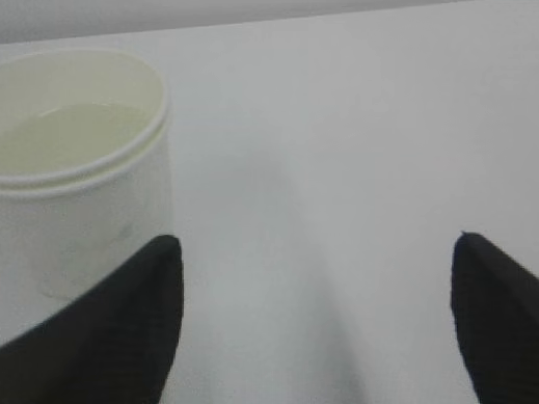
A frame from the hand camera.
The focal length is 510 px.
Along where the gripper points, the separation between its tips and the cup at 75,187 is 30 millimeters.
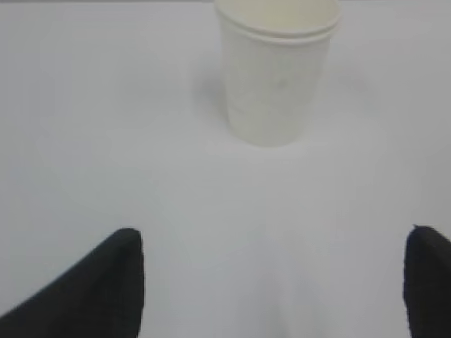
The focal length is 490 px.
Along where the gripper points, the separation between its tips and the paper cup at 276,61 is 166 millimeters.
